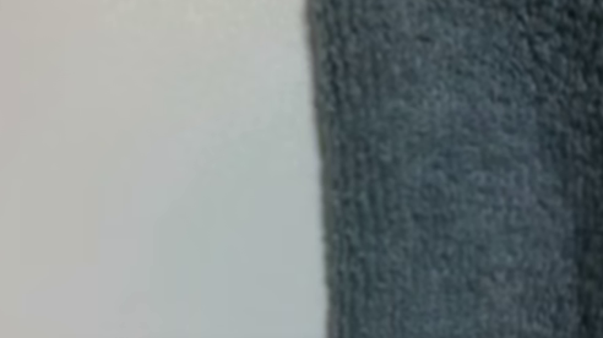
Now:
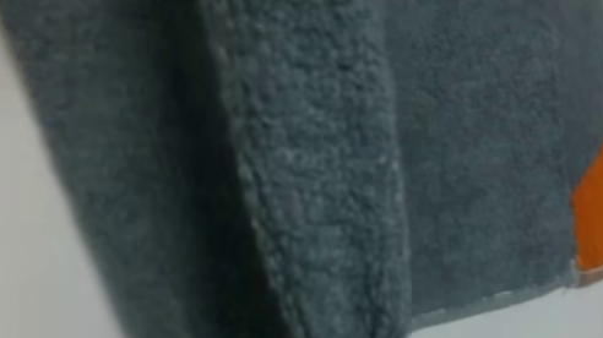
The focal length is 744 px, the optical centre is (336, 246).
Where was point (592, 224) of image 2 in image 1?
out of view
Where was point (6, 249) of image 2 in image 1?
out of view
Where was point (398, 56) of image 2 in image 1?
out of view
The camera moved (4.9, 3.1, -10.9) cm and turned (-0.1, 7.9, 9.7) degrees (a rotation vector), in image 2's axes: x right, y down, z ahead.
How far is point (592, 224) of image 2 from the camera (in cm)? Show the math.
In image 1: out of view, so can't triangulate
Estimated depth: about 25.2 cm
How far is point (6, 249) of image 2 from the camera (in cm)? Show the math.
In image 1: out of view, so can't triangulate
Estimated depth: about 22.2 cm
